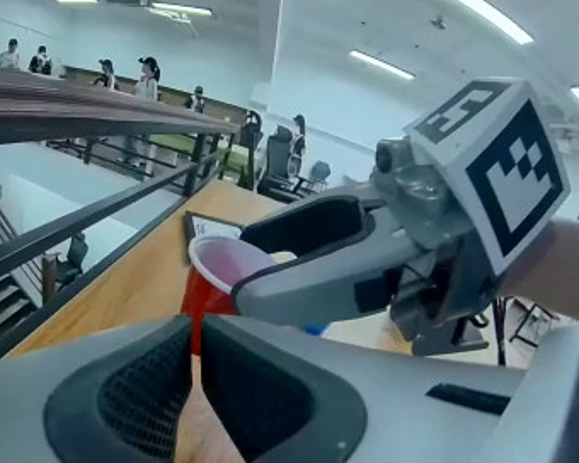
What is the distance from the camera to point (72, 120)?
0.708 feet

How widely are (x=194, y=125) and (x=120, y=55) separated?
5948mm

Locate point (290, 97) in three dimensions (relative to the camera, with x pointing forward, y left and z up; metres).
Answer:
(5.237, -0.155, 2.830)

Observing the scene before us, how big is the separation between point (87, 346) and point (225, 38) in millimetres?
6214

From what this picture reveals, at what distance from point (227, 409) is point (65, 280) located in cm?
386.9

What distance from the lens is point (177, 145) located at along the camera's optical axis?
94.87 inches

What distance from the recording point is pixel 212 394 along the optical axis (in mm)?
101

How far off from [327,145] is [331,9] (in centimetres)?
273.0

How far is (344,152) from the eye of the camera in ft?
18.934

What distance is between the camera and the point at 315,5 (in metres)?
3.586

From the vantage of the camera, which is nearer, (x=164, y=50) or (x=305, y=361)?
(x=305, y=361)

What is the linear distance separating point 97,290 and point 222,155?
231.4 cm

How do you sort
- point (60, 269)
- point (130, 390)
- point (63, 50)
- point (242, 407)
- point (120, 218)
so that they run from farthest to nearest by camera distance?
point (63, 50) → point (60, 269) → point (120, 218) → point (242, 407) → point (130, 390)

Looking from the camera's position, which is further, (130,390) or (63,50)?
(63,50)

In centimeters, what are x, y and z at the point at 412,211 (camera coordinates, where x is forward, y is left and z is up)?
(15.2, -7.0, 1.0)

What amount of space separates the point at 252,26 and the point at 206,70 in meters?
1.401

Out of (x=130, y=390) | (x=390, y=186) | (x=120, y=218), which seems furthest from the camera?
(x=120, y=218)

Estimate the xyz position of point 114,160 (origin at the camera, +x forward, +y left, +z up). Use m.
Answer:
(2.389, 1.947, 0.796)

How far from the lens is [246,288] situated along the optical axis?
137 millimetres

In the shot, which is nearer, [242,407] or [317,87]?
[242,407]

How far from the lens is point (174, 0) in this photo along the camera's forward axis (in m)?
3.514

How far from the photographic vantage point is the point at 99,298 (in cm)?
24.2

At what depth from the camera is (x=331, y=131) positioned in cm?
559.1
